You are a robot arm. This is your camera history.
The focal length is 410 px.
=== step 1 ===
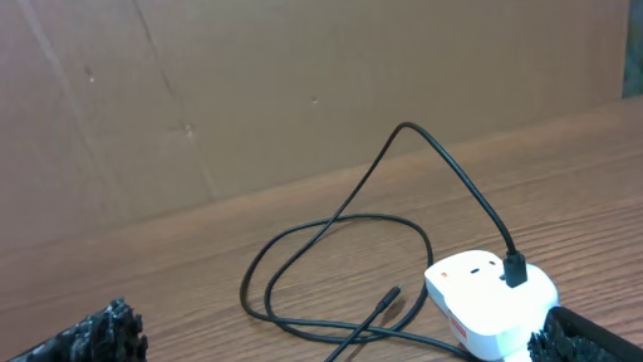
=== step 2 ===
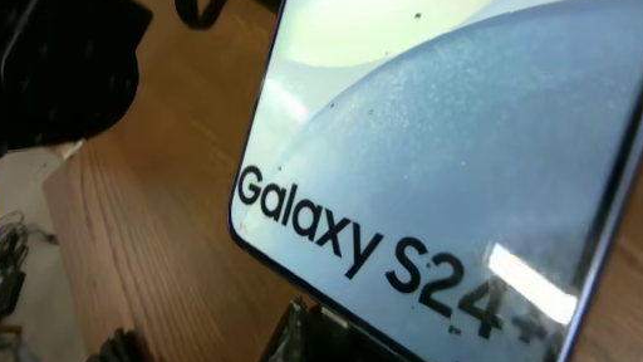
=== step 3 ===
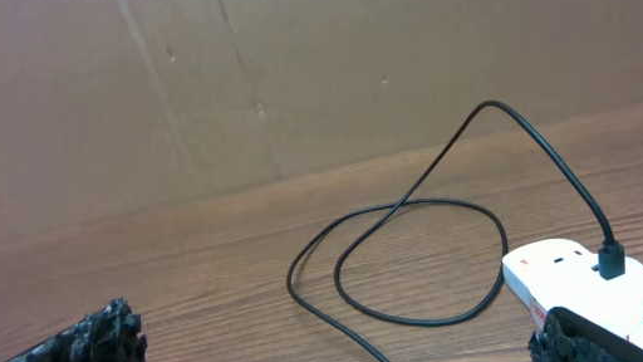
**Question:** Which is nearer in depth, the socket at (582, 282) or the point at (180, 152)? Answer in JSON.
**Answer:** {"value": "socket at (582, 282)"}

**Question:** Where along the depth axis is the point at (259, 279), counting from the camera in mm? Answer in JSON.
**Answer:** {"value_mm": 439}

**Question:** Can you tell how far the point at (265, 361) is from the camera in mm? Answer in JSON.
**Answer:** {"value_mm": 335}

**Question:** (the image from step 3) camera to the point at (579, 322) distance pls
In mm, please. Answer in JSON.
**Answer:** {"value_mm": 79}

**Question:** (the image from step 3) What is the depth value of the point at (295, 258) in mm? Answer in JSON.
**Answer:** {"value_mm": 455}

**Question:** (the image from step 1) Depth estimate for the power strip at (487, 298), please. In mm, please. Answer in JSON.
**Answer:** {"value_mm": 258}

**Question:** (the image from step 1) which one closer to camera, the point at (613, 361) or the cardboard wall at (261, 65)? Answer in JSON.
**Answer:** {"value": "point at (613, 361)"}

